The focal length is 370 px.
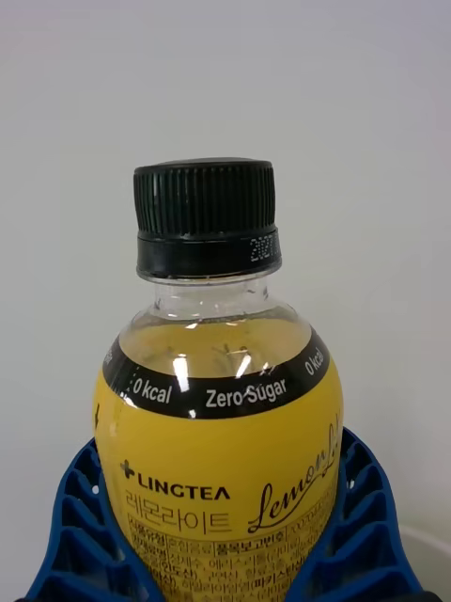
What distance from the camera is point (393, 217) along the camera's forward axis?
242 mm

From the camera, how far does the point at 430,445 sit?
0.863ft

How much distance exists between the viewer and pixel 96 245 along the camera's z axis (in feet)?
0.911

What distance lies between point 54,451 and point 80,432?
33mm

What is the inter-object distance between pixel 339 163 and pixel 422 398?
0.172 m

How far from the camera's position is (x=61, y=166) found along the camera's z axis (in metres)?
0.273

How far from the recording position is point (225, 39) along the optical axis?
0.817 feet

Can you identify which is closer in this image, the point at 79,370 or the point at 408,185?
the point at 408,185

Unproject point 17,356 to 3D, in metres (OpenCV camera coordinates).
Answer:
(-0.170, 0.044, 0.300)

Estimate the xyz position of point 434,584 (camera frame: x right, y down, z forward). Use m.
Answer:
(0.144, 0.193, 0.250)

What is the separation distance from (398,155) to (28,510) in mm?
420

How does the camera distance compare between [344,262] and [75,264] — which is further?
[75,264]

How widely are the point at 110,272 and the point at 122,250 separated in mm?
19

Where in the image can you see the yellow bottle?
[221,451]

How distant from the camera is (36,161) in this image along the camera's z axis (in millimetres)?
278

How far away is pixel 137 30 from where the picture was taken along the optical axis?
25.7 cm

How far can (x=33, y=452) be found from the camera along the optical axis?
316 millimetres
